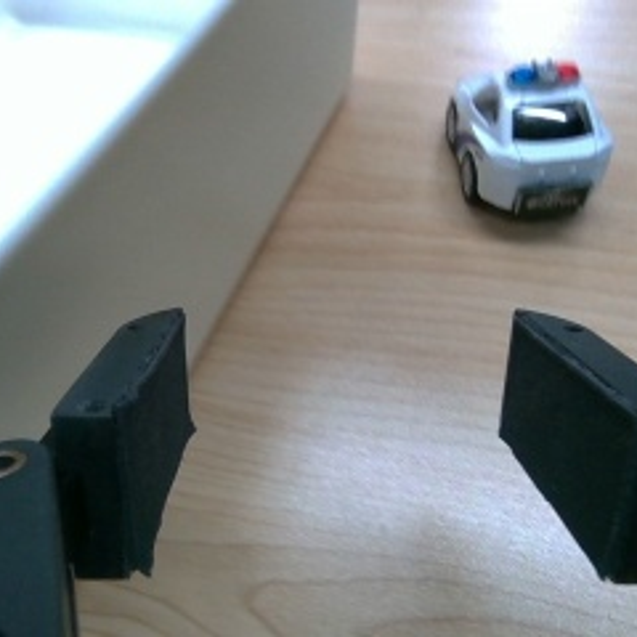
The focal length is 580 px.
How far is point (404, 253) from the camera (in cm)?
18.7
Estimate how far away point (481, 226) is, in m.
0.191
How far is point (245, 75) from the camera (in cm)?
15.4
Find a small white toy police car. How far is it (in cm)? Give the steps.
Pixel: (529, 139)
Edges: (514, 69), (546, 212)
Apparent size = √((546 − 514)² + (212 − 69)²) = 147 px
Physical size ≈ 4.4 cm
Distance from the camera = focal length × physical size ÷ apparent size = 580 × 4.4 ÷ 147 = 17.4 cm
